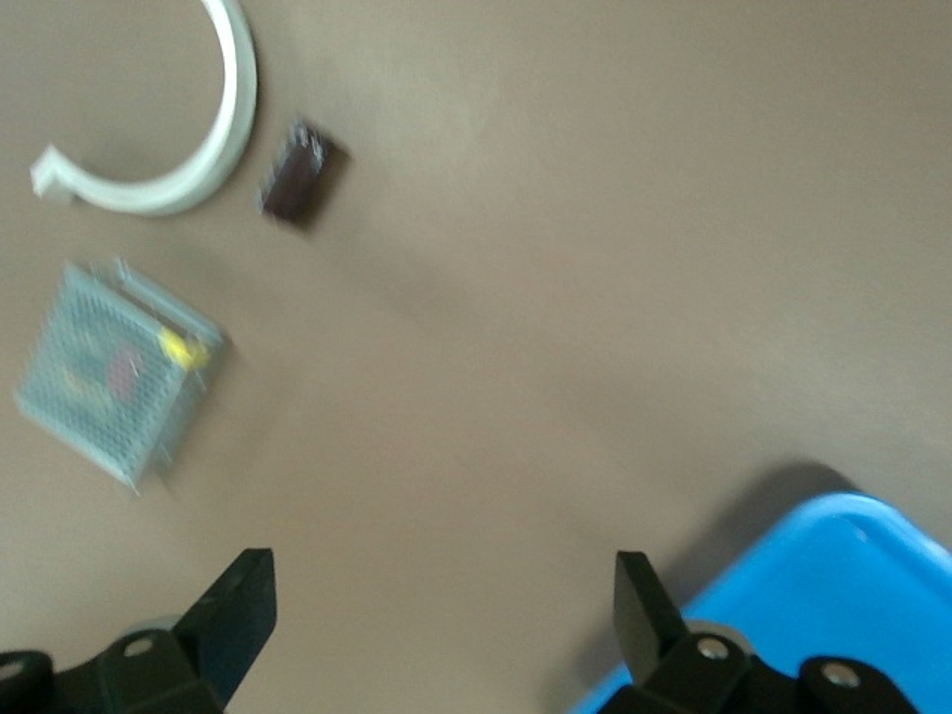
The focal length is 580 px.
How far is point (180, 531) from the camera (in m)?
0.435
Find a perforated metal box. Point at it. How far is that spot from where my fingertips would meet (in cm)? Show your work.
Where the fingertips would meet: pixel (444, 581), depth ≈ 16.4 cm
Perforated metal box: pixel (127, 357), depth ≈ 37.8 cm
Forward = object depth - fingertip depth = 37.8 - 16.4 = 21.4 cm
Right of the fingertips ≈ -22.3 cm
Down from the fingertips ≈ -6.6 cm
Total distance = √(forward² + right² + down²) = √(21.4² + (-22.3)² + (-6.6)²) = 31.6 cm
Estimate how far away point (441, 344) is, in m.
0.377
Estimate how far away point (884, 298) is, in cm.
32.8
